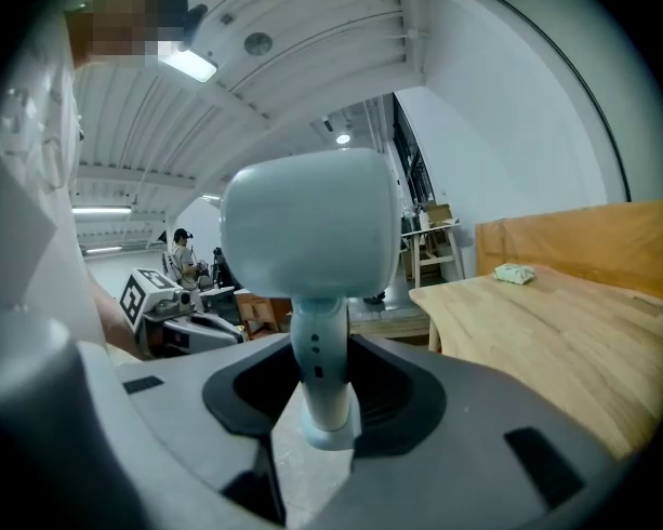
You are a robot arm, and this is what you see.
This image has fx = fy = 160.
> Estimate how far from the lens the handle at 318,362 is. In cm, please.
7.7 centimetres.
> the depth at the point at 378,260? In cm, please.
The depth is 5.7 centimetres.
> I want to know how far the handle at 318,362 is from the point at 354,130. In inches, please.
Close to 263.2 inches.
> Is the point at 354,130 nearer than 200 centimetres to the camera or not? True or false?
false
